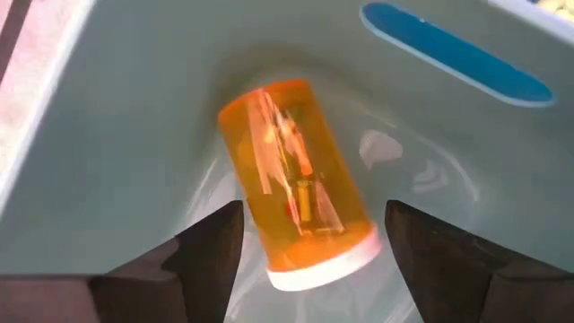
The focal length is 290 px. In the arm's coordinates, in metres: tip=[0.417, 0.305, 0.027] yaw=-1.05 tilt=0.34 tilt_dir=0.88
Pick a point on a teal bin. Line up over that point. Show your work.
Teal bin: pixel (134, 135)
Going straight down, the gripper lands at: (316, 214)
Gap right in the picture ~ -0.050 m
Gap up in the picture ~ 0.029 m
Picture right, in the arm's axes = (cos(yaw), sin(yaw)) = (cos(-1.05), sin(-1.05)) = (0.498, -0.867)
Picture up, in the arm's axes = (-sin(yaw), cos(yaw)) = (0.867, 0.498)
Move = gap right * picture right + gap up * picture up = -0.050 * (0.498, -0.867) + 0.029 * (0.867, 0.498) = (0.000, 0.058) m
Target = tip + move = (0.417, 0.305) + (0.000, 0.058) = (0.417, 0.363) m
Length of the move = sqrt(0.000**2 + 0.058**2) = 0.058 m
Lined up to begin with (within 0.02 m)? 0.058 >= 0.02, so no
